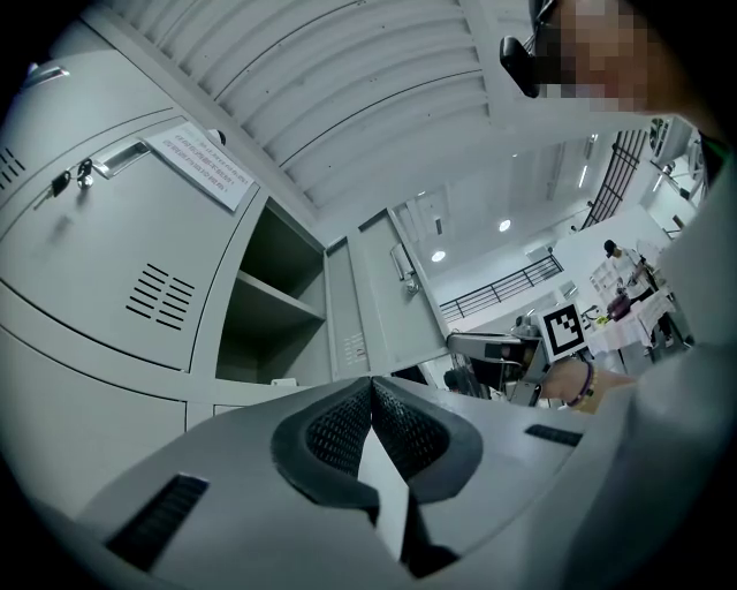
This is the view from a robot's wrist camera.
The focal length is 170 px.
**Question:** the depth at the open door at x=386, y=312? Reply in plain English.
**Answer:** Seen from the camera, the open door at x=386, y=312 lies at a depth of 37.4 centimetres.

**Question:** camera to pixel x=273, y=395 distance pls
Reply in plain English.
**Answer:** In camera coordinates, pixel x=273, y=395 has a depth of 20.8 centimetres.

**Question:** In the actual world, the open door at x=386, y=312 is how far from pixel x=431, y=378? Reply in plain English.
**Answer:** The direct distance between the open door at x=386, y=312 and pixel x=431, y=378 works out to 207.2 centimetres.

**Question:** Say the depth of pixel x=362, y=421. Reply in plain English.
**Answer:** The z-distance from the camera to pixel x=362, y=421 is 8.8 centimetres.

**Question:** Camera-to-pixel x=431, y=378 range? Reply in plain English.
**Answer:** The picture puts pixel x=431, y=378 at a depth of 199.9 centimetres.

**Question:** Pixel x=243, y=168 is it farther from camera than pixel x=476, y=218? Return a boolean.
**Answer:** false

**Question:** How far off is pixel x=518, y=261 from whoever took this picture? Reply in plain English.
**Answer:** Pixel x=518, y=261 is at a depth of 526.8 centimetres.

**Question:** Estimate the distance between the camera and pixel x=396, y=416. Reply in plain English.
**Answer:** In this image, the depth of pixel x=396, y=416 is roughly 7.6 centimetres.

